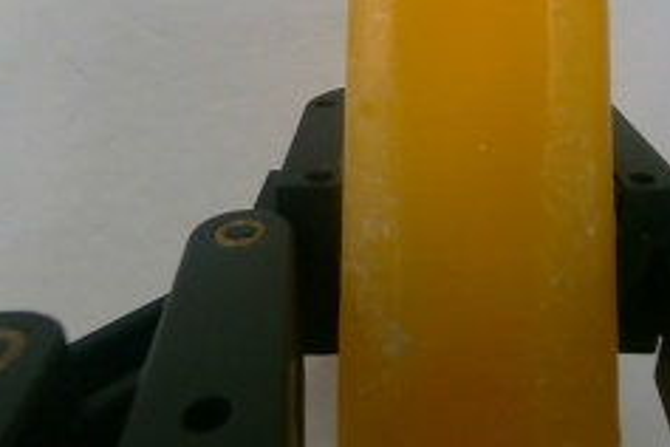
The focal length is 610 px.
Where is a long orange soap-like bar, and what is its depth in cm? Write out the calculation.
Position in the image: (479, 389)
Endpoints: (346, 152), (609, 152)
Size in the image = 609 - 346 = 263 px
Physical size: about 3.2 cm
Depth = focal length * physical size / size in the image = 610 * 3.2 / 263 = 7.4 cm
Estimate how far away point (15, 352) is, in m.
0.058
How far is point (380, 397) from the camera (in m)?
0.071
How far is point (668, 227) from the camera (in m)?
0.081
